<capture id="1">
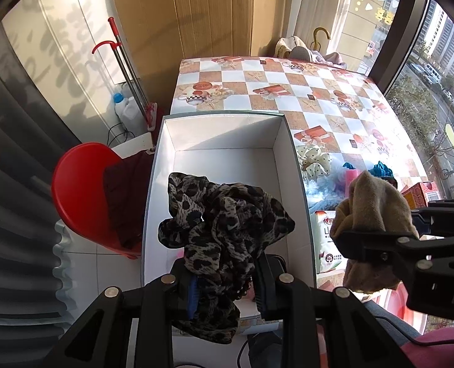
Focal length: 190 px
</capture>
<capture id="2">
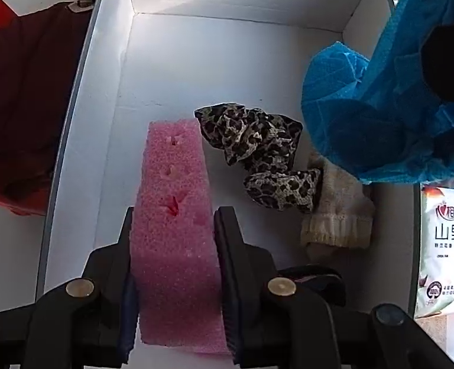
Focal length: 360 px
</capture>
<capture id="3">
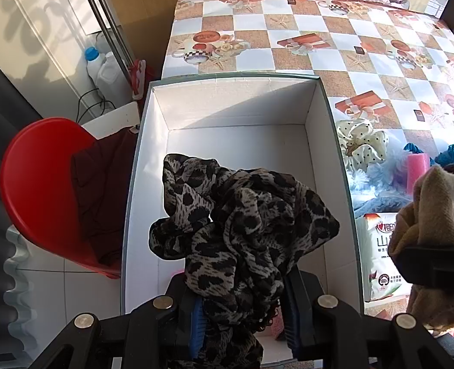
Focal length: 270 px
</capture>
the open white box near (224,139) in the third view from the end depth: 35.0 centimeters
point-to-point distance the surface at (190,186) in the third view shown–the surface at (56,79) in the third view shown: 106.2 centimeters
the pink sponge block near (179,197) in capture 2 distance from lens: 9.9 centimeters
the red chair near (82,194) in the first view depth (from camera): 45.1 centimeters
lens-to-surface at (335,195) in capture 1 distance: 28.2 centimeters
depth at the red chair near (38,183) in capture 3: 47.2 centimeters
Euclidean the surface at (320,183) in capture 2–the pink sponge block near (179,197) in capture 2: 15.8 centimeters
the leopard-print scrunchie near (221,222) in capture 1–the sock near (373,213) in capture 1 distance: 8.6 centimeters
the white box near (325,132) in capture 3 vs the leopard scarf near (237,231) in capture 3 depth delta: 19.0 centimeters
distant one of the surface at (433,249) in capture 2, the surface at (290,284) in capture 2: The surface at (433,249) in capture 2
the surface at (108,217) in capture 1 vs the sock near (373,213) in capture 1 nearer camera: The sock near (373,213) in capture 1
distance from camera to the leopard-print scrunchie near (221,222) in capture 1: 8.6 centimeters
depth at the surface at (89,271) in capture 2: 8.7 centimeters
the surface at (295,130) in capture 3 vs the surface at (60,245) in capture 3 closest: The surface at (295,130) in capture 3
